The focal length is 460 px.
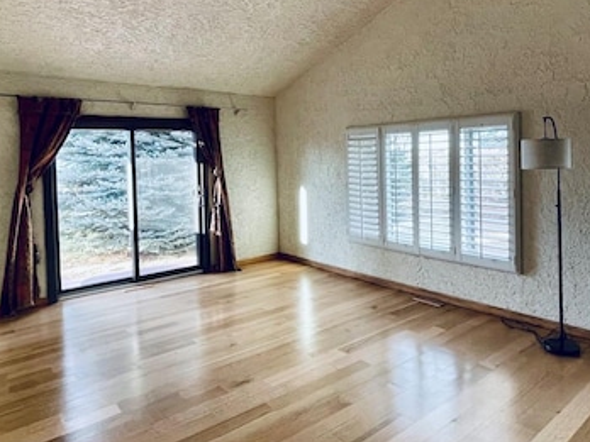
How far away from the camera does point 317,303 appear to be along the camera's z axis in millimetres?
4510

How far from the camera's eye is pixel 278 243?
6.50 m

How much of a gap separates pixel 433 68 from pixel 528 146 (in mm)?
1457

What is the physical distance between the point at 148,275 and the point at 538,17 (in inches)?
185

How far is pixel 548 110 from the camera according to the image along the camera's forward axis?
11.1ft

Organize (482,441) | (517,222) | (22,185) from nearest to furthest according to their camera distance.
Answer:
1. (482,441)
2. (517,222)
3. (22,185)

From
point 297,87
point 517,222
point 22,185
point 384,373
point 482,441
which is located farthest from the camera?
point 297,87

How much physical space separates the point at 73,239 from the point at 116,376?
2279 millimetres

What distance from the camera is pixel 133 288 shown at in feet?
17.2

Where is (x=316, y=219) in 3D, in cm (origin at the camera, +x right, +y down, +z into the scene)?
(29, -6, 576)

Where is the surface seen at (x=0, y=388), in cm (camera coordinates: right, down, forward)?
(-180, 101, 316)

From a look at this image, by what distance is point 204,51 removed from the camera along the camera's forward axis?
4.54m

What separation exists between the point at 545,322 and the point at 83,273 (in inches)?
177

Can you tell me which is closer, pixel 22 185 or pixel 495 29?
pixel 495 29

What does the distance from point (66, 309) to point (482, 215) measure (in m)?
3.93

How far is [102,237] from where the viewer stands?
5.22m

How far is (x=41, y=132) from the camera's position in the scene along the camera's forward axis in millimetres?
4538

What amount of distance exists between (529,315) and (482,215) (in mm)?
868

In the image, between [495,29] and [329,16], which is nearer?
[495,29]

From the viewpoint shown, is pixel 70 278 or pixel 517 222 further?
pixel 70 278

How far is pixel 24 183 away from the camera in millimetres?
4494

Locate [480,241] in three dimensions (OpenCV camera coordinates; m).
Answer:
(1.61, 0.15, 3.94)

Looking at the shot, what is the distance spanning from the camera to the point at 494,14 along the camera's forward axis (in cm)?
355
